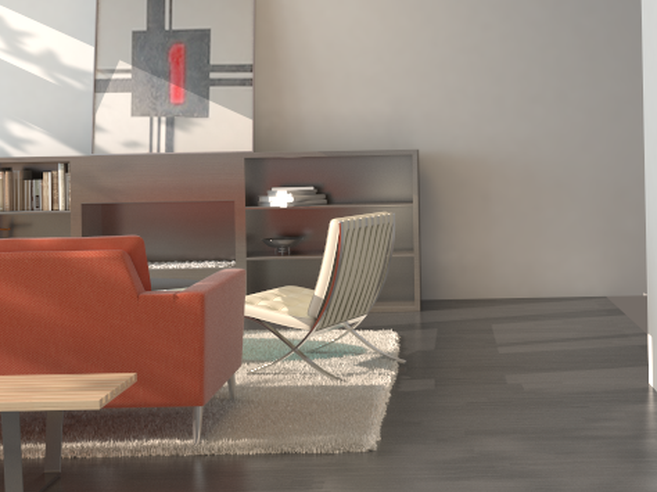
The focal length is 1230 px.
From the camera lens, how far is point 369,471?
179 inches

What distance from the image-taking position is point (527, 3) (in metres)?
9.28

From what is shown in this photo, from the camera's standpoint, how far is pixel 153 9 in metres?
9.38

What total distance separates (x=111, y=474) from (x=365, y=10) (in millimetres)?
5529

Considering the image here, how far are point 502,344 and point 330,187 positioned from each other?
2.55 metres

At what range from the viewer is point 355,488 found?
14.2ft

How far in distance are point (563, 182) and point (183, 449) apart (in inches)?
205

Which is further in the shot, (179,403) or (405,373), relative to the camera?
(405,373)

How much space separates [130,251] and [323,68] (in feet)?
16.1

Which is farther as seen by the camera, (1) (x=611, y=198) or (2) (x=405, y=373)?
(1) (x=611, y=198)

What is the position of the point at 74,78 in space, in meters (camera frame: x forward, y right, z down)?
(9.65, -1.96, -1.30)

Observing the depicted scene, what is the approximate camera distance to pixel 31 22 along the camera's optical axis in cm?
964

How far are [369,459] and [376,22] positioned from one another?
5.32 m

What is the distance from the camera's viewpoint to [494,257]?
945 centimetres

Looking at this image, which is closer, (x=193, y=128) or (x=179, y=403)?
(x=179, y=403)

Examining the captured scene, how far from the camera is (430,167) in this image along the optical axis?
31.0 feet

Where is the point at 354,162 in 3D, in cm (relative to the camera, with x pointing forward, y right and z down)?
(934, 19, -63)

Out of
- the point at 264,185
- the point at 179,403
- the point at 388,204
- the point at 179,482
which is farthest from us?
the point at 264,185

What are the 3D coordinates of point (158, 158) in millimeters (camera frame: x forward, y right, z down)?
(8943, -1210, -631)

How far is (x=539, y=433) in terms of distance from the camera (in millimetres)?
5022

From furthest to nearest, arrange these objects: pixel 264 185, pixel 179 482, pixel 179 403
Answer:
pixel 264 185 → pixel 179 403 → pixel 179 482

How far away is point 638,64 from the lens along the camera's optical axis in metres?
9.24

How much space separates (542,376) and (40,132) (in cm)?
503
